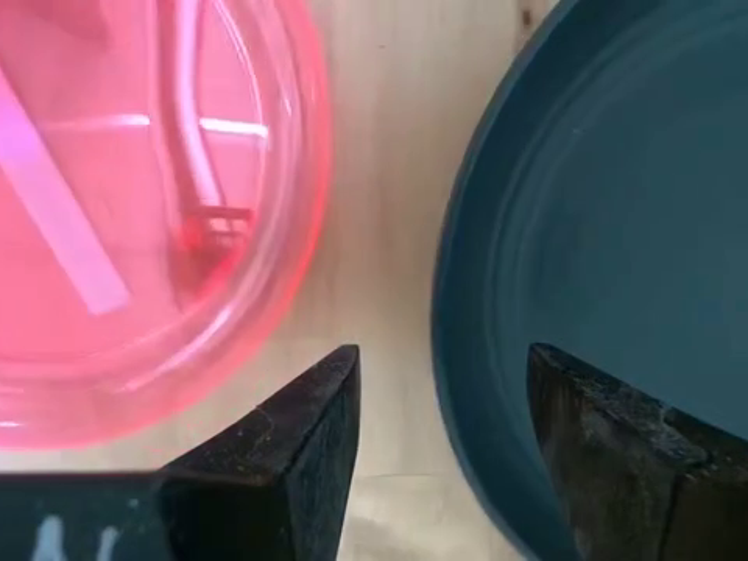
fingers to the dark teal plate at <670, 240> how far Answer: Around 7.2 centimetres.
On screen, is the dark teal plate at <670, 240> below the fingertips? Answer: No.
